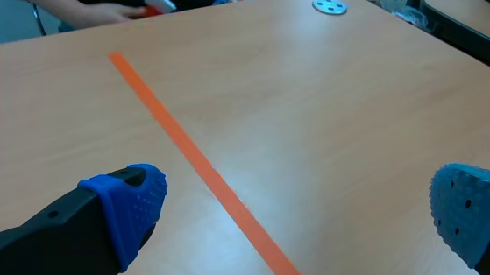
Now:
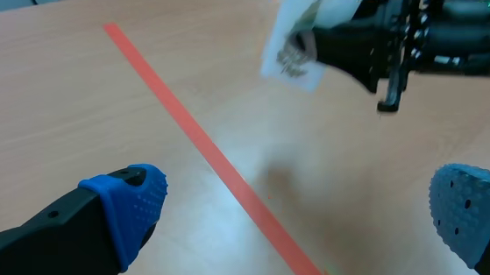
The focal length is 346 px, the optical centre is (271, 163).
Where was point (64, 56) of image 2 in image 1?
[70, 84]
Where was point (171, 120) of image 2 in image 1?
[173, 146]
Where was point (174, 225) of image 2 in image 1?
[174, 250]
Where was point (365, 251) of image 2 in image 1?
out of view
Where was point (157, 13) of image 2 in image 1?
[161, 43]
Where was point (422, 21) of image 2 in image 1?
moved
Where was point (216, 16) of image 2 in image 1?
[217, 46]
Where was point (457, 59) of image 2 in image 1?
moved
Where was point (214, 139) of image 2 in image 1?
[214, 165]
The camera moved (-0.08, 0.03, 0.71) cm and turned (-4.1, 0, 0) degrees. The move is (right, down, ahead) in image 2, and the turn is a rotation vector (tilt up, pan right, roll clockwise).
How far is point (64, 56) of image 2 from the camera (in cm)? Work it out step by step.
Same point in image 1: (70, 84)
Lens distortion: small
With the camera's turn undone = (70, 84) rotated by (4.1, 0, 0) degrees = (66, 57)
Disparity in x = 66 - 64 = 2 px, too small to triangulate
Depth by eye ~ 43.5 cm
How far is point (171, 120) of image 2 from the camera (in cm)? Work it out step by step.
Same point in image 1: (173, 146)
Lens distortion: small
With the camera's turn undone = (173, 146) rotated by (4.1, 0, 0) degrees = (172, 121)
Disparity in x = 172 - 171 = 1 px, too small to triangulate
Depth by eye ~ 39.1 cm
